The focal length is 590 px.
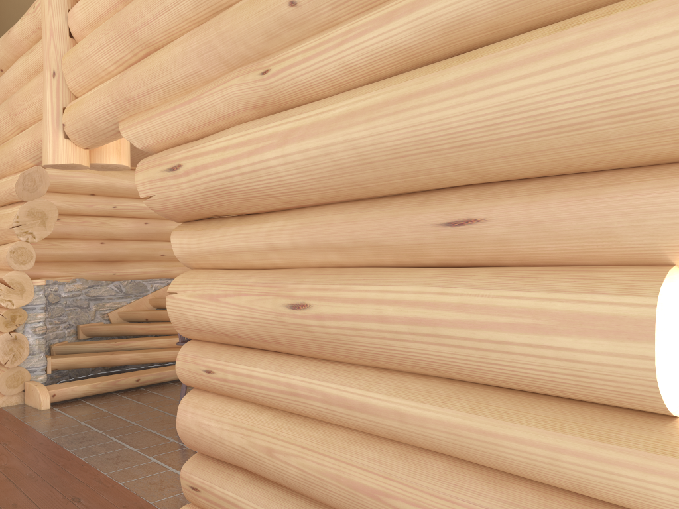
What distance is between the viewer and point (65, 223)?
8.67 metres

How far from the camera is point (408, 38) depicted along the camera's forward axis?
2.38 m

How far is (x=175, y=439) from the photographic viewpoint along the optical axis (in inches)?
220

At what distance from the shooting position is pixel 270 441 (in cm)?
297

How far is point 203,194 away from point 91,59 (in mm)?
2245

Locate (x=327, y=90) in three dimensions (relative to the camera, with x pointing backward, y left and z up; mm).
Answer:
(-2840, 56, 793)

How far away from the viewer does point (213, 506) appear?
342 cm

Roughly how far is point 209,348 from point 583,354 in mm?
2359

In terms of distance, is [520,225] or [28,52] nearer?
[520,225]

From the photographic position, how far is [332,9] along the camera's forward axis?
2728 mm

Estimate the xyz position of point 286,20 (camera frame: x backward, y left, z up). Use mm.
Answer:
(-2933, 263, 1169)

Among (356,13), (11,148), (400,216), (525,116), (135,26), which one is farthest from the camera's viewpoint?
(11,148)

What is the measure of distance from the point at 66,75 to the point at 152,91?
174 centimetres

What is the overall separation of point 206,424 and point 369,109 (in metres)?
2.08

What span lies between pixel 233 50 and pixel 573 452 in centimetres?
266

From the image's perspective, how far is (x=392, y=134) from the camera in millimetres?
2312

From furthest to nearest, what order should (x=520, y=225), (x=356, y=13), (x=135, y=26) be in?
(x=135, y=26)
(x=356, y=13)
(x=520, y=225)

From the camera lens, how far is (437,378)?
2.38 metres

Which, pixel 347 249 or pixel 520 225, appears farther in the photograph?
pixel 347 249

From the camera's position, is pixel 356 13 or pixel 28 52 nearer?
pixel 356 13

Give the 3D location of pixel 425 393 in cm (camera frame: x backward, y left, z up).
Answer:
(-233, -34, -55)

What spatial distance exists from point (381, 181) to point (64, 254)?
7448 mm

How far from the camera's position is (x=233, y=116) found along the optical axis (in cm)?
343
